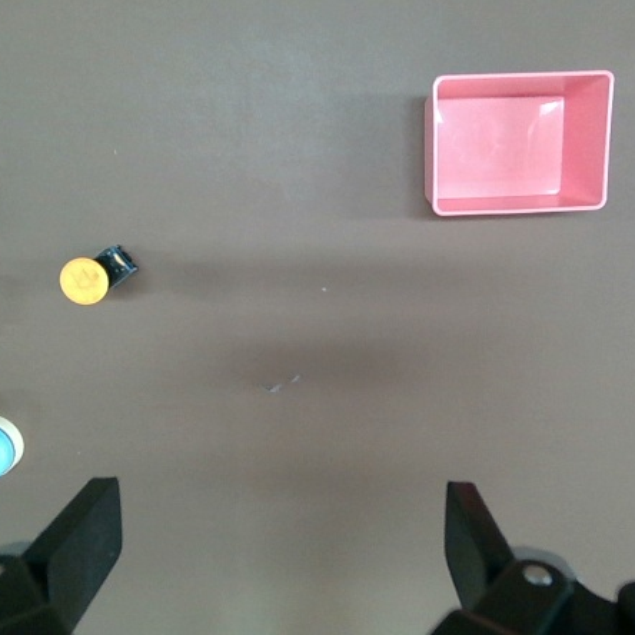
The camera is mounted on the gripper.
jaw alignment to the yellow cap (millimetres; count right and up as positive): -181, +37
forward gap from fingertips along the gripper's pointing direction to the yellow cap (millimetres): 290
